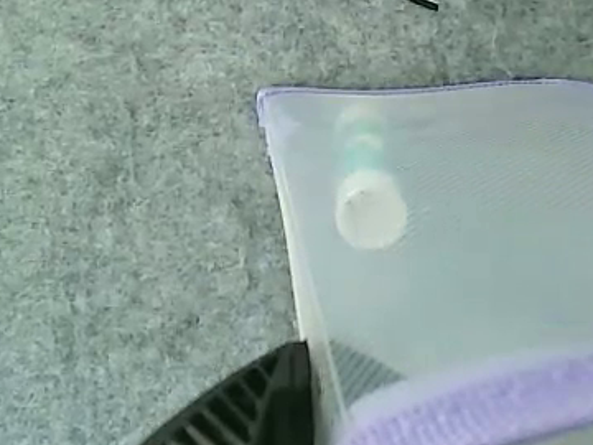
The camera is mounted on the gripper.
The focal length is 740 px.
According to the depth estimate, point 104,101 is 0.294 metres from the camera.
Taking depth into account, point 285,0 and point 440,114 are 0.079 metres apart.
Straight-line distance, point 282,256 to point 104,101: 0.090 metres.
